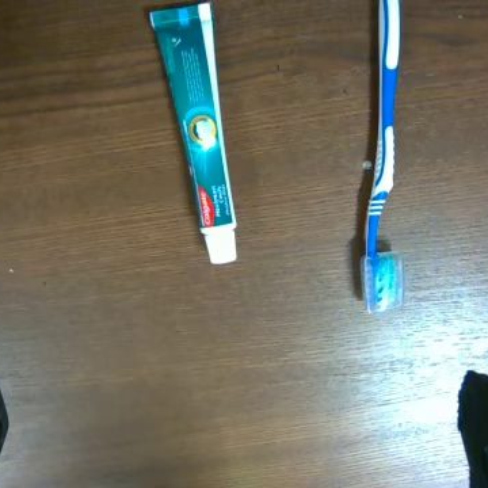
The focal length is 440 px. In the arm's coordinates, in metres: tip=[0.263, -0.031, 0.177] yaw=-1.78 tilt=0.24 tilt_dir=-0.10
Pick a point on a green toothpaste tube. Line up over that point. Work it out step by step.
Green toothpaste tube: at (182, 25)
Where the gripper would land: (224, 247)
Error right in the picture ≈ -0.024 m
Error up in the picture ≈ 0.125 m
Picture right, in the arm's axes = (cos(yaw), sin(yaw)) = (cos(-1.78), sin(-1.78)) = (-0.208, -0.978)
Picture up, in the arm's axes = (-sin(yaw), cos(yaw)) = (0.978, -0.208)
Move = error right · picture right + error up · picture up = -0.024 · (-0.208, -0.978) + 0.125 · (0.978, -0.208) = (0.127, -0.003) m
New position = tip + move = (0.263, -0.031) + (0.127, -0.003) = (0.390, -0.034) m
Distance to move = √(0.127² + (-0.003)²) = 0.127 m
Lined up to begin with (within 0.02 m)? 0.127 ≥ 0.02, so no
